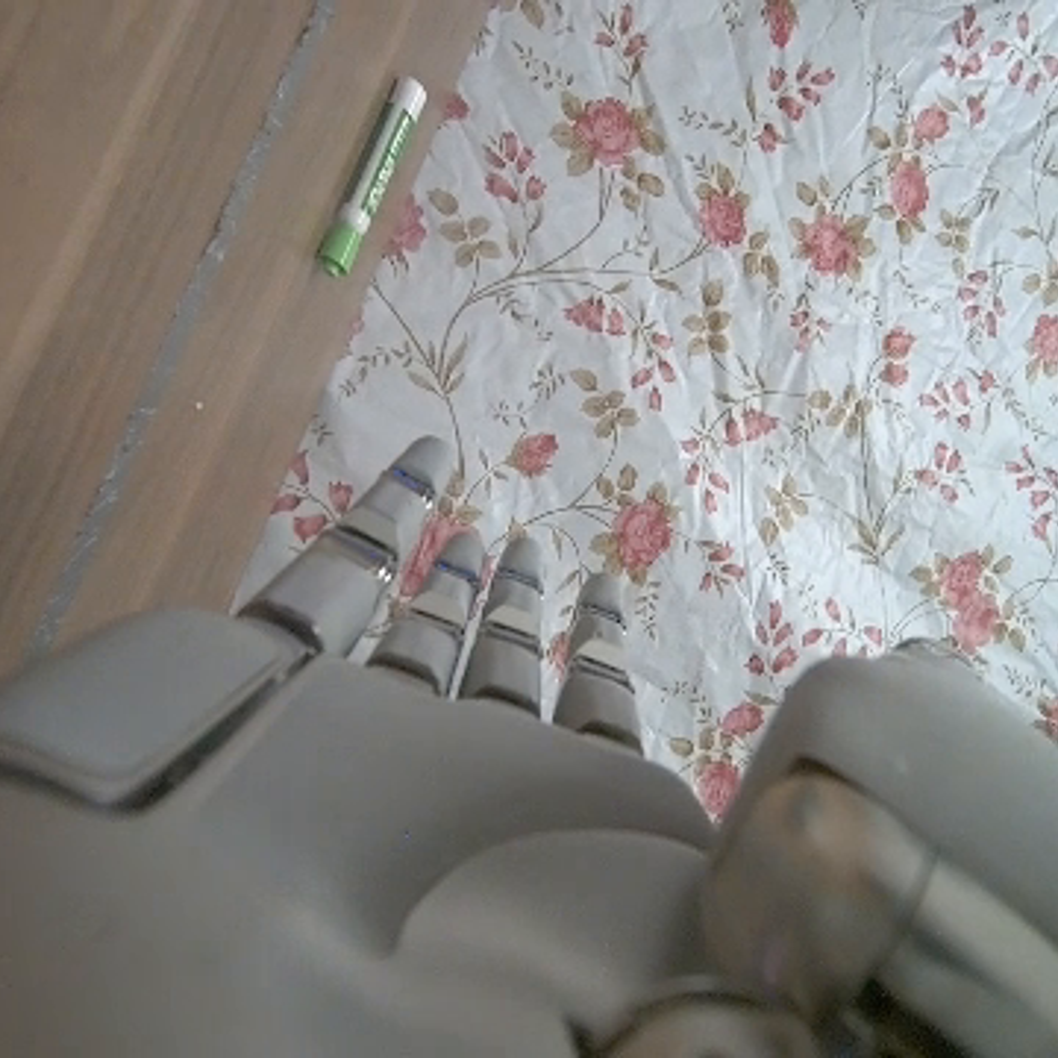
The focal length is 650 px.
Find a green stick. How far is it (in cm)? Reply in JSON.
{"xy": [371, 177], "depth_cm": 39.9}
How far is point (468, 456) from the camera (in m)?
0.56
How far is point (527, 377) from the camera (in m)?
0.57
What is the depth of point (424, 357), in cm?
55.0
